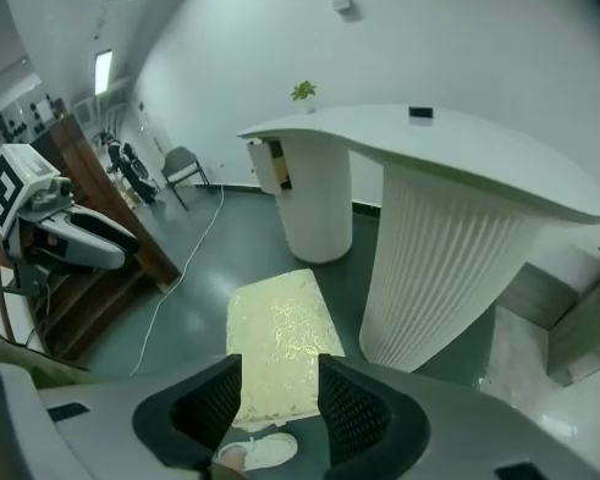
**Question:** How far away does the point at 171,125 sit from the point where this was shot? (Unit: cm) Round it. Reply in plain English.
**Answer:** From the viewpoint of this photo, the point at 171,125 is 219 centimeters away.

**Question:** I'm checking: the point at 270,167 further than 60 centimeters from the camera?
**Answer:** yes

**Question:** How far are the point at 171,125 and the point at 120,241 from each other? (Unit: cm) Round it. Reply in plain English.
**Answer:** The distance separating the point at 171,125 and the point at 120,241 is roughly 311 centimeters.

